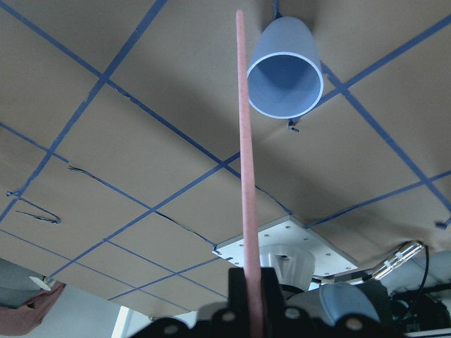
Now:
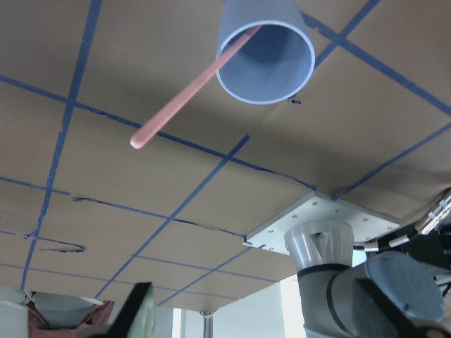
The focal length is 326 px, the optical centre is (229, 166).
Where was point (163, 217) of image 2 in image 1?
[147, 207]
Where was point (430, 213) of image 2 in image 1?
[386, 262]
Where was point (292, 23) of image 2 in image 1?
[312, 60]
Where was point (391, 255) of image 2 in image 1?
[345, 285]
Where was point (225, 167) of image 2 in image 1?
[218, 172]
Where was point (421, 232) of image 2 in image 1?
[374, 276]
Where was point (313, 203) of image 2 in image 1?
[286, 227]
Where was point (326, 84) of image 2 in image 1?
[323, 121]
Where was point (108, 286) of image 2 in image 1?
[68, 266]
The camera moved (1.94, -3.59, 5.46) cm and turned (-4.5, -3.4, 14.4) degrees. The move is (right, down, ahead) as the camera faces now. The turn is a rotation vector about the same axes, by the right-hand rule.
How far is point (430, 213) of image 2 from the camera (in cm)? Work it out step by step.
In image 1: (386, 262)
Lens distortion: small
Without the rotation = (386, 262) rotated by (4.5, 3.4, -14.4) degrees = (424, 193)
Shift in y = 193 - 213 = -20 px
Pixels from centre = 193 - 166 = 27 px
Depth = (focal length × move down - pixels from centre × move ahead) / shift = (326 × (-3.59) - 27 × 5.46) / (-20) = (-1170.34 - 147.42) / (-20) = -1317.76 / (-20) = 65.9 cm
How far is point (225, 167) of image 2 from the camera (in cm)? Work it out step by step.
In image 1: (218, 172)
Lens distortion: small
Without the rotation = (218, 172) rotated by (4.5, 3.4, -14.4) degrees = (236, 147)
Shift in y = 147 - 167 = -20 px
Pixels from centre = 147 - 166 = -19 px
Depth = (focal length × move down - pixels from centre × move ahead) / shift = (326 × (-3.59) - (-19) × 5.46) / (-20) = (-1170.34 - (-103.74)) / (-20) = -1066.6 / (-20) = 53.3 cm
